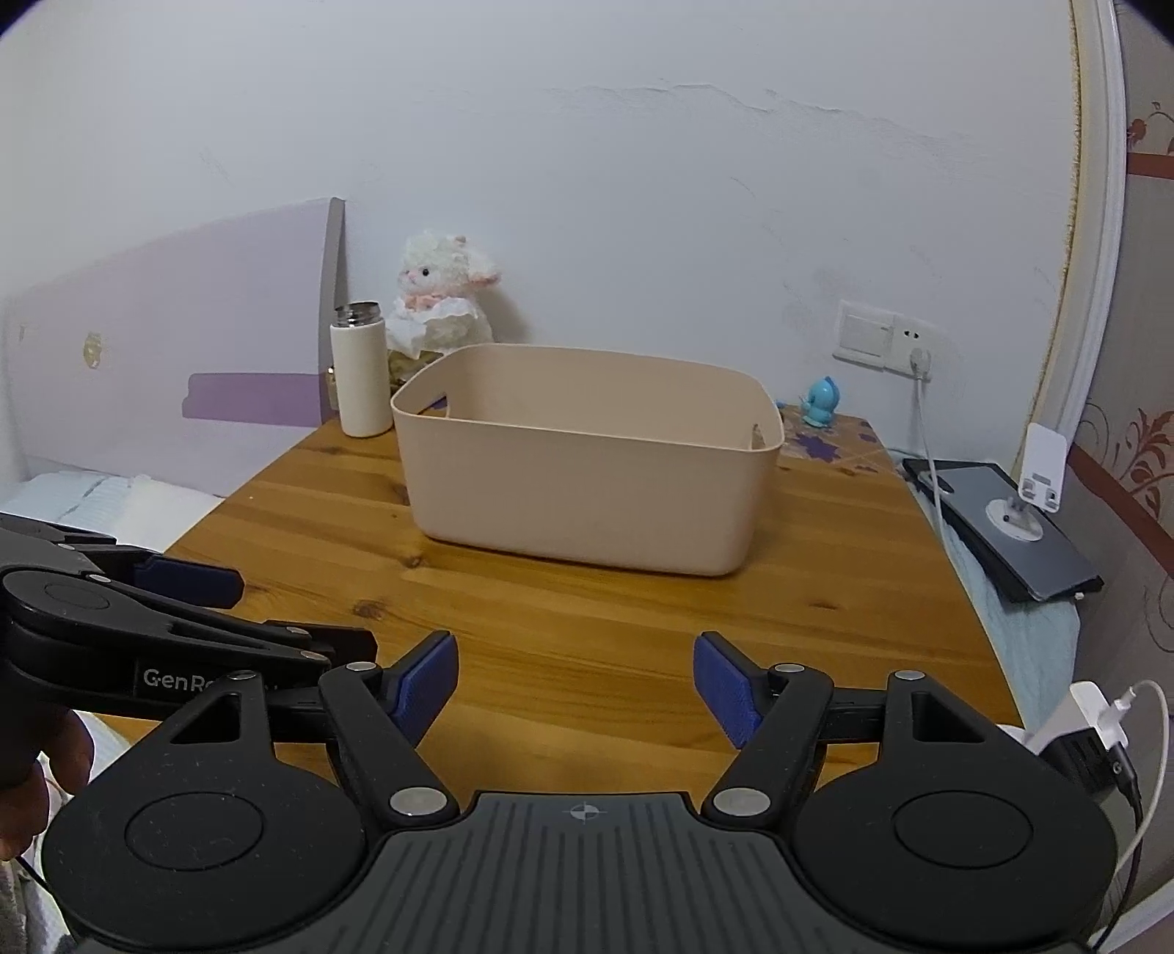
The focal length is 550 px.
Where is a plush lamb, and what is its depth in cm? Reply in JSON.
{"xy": [441, 301], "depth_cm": 68.3}
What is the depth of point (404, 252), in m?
0.670
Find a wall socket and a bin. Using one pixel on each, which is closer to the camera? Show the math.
Wall socket: pixel (885, 342), depth: about 70.1 cm
Bin: pixel (588, 456), depth: about 35.5 cm
Compare the depths: 35.5 < 70.1
Answer: bin
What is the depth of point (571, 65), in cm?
57.3
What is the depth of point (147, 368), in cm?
84.0
